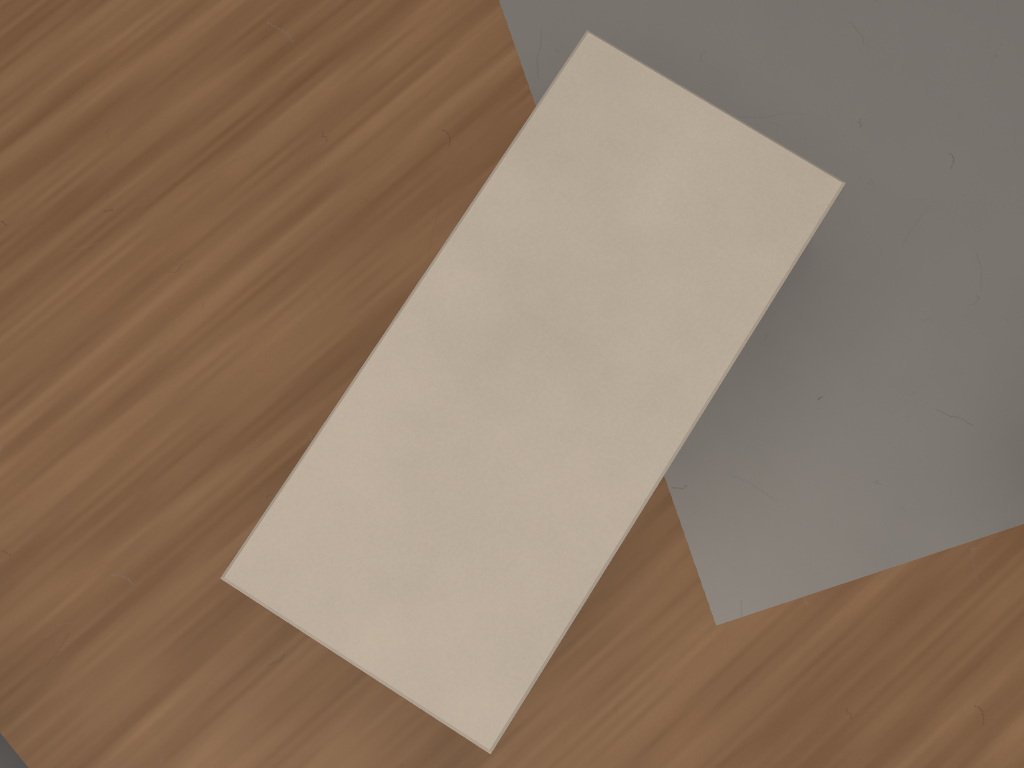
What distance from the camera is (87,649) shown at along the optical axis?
0.472 metres

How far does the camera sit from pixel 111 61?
1.667 ft

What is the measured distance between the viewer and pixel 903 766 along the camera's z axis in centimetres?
46.6

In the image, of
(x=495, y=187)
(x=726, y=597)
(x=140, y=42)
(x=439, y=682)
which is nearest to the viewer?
(x=439, y=682)

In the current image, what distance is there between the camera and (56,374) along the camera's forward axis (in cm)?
48.8

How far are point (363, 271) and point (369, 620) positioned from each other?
0.119 metres

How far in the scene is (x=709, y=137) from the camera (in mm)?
447

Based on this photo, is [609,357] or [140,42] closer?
[609,357]

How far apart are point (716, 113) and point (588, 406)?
0.087m

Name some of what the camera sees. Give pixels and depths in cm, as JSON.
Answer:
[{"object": "box", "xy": [534, 389], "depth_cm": 43.3}]

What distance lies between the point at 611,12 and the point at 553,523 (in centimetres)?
17.4

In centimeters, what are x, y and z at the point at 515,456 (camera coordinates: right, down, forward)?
(0.1, 1.9, 42.9)

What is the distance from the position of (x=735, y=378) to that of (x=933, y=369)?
5.8cm

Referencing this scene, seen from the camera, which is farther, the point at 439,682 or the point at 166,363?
the point at 166,363

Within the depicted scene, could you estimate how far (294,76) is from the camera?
507 millimetres

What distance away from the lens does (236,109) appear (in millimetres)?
505

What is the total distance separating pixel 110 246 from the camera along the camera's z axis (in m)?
0.496

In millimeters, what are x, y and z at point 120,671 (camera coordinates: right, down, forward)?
(-110, 81, 471)
